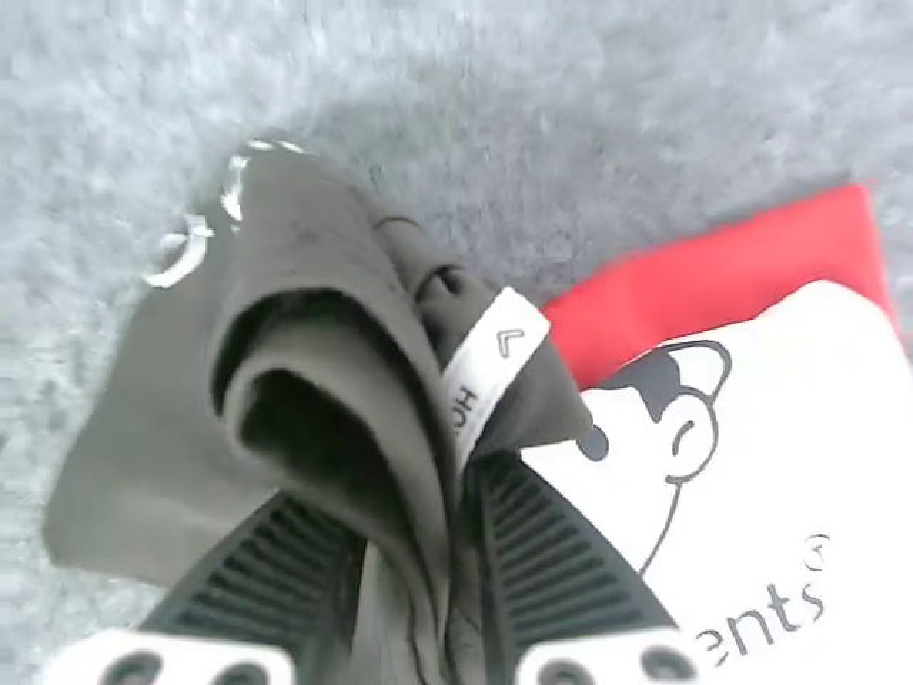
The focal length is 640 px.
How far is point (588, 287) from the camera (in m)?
0.219
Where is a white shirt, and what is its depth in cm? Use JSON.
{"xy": [756, 473], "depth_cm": 19.1}
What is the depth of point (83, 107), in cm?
22.6
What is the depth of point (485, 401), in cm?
12.0
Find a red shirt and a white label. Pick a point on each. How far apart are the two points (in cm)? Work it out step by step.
Red shirt: at (712, 270), depth ≈ 22.2 cm
White label: at (484, 358), depth ≈ 12.1 cm
Difference in the image plane ≈ 8.5 cm
Depth difference = 22.2 − 12.1 = 10.1 cm
Total distance = √(difference in the image plane² + depth difference²) = √(8.5² + 10.1²) = 13.2 cm
